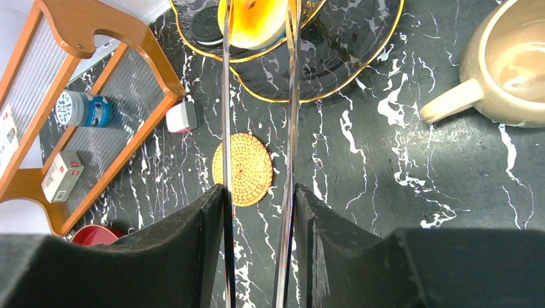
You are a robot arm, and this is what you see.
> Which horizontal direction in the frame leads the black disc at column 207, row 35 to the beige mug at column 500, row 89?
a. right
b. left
a
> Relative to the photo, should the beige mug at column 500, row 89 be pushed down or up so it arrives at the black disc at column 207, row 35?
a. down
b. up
b
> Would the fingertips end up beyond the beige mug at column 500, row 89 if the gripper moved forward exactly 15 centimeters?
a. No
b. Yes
b
